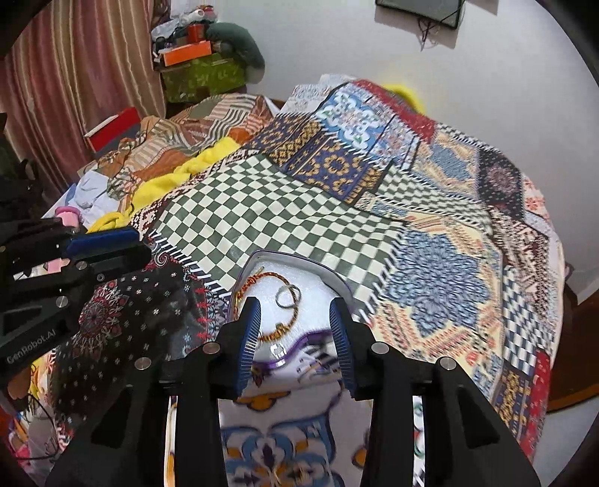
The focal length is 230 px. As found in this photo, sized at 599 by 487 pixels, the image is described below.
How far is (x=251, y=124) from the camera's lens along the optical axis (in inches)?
29.75

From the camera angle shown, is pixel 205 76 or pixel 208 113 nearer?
pixel 208 113

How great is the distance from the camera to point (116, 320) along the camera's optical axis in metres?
0.175

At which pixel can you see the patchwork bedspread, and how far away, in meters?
(431, 270), 0.217 meters

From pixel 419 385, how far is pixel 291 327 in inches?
4.62

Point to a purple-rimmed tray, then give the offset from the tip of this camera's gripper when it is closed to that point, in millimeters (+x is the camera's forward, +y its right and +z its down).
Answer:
[300,339], offset (26, 5, 29)

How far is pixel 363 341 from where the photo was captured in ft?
0.278

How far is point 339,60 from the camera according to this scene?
94.0 centimetres

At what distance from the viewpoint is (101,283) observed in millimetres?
95

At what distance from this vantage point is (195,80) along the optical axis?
100.2cm

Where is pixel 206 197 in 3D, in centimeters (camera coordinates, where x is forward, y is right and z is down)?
(26.5, -10.5, -6.2)

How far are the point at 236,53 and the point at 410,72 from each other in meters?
1.023

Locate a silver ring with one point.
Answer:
(287, 296)

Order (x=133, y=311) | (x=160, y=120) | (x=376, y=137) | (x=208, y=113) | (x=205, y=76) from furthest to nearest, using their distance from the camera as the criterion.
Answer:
(x=205, y=76)
(x=208, y=113)
(x=160, y=120)
(x=376, y=137)
(x=133, y=311)

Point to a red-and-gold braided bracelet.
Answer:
(262, 279)

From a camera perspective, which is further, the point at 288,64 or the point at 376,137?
the point at 288,64

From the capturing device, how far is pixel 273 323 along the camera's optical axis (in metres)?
0.173

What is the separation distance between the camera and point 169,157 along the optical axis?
0.593 metres

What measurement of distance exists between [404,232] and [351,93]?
34.4 centimetres

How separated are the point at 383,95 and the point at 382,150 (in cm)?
22.2

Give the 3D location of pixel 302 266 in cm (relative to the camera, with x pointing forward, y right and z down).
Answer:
(20.2, 0.9, 1.6)
